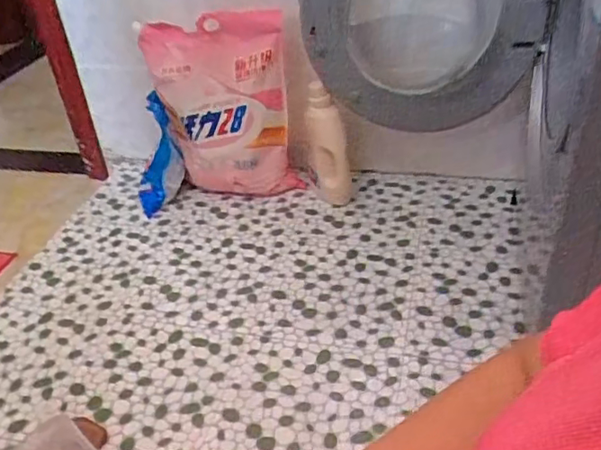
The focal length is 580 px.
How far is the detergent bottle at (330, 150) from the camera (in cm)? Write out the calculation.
Edges: (318, 79), (334, 204)
Real size: about 30.9 cm
Size in the image = sqrt((334 - 318)^2 + (204 - 79)^2) = 126 px
Depth = focal length * real size / size in the image = 580 * 30.9 / 126 = 142.2 cm
